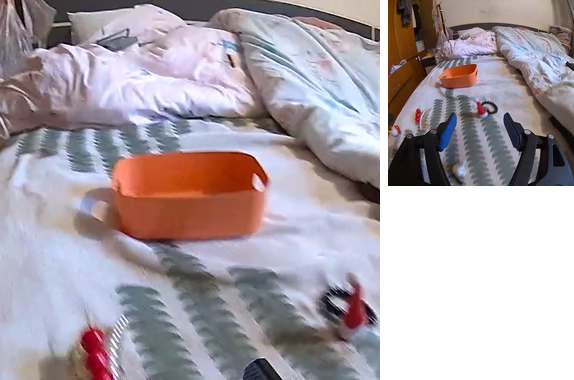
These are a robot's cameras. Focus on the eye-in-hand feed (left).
Input: Calculate the distance from the red bead clip located at (x=97, y=358) to pixel (x=29, y=213). (in m)
Output: 0.30 metres.
Input: Distance of the red bead clip located at (x=97, y=358) from the lens, in m?
Output: 0.23 metres.
Input: Please tell me whether pixel (x=149, y=128) or the orange bin located at (x=188, y=202) is farther from the camera.
Output: Pixel (x=149, y=128).
